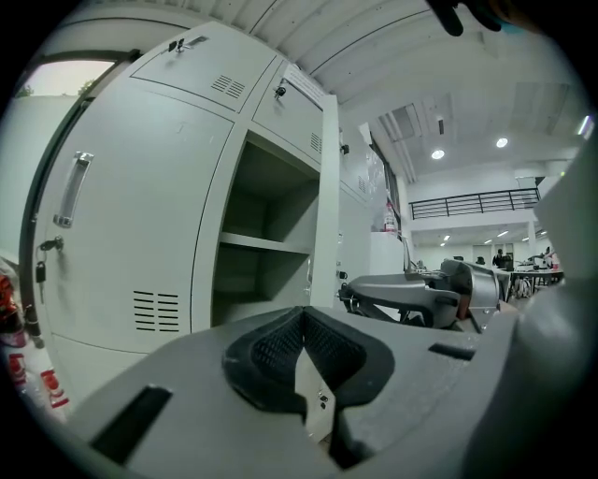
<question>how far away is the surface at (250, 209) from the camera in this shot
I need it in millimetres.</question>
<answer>About 640 millimetres</answer>
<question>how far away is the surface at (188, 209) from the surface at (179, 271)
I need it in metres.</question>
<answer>About 0.092 metres</answer>
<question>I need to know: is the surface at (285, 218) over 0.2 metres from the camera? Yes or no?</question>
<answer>Yes</answer>
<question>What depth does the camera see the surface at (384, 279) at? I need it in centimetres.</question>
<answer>About 12.9 centimetres</answer>
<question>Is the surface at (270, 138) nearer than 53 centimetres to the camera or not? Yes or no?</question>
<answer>Yes</answer>
